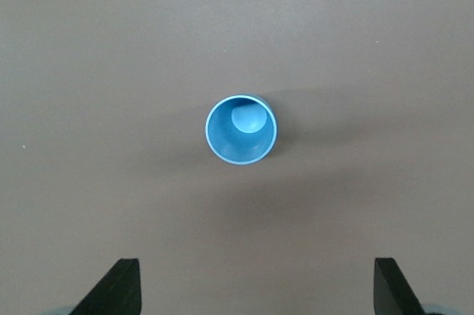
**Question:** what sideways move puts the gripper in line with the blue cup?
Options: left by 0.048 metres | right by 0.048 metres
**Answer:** left by 0.048 metres

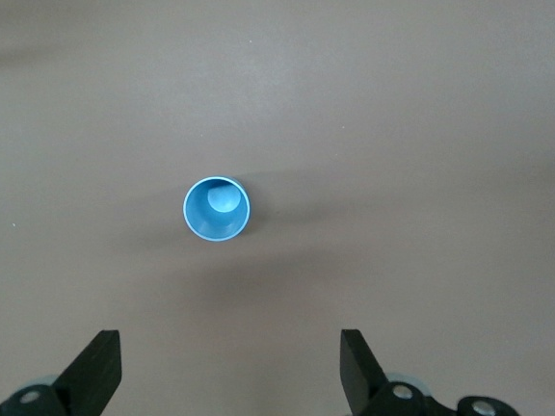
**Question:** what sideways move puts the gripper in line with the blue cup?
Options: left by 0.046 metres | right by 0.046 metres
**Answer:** left by 0.046 metres

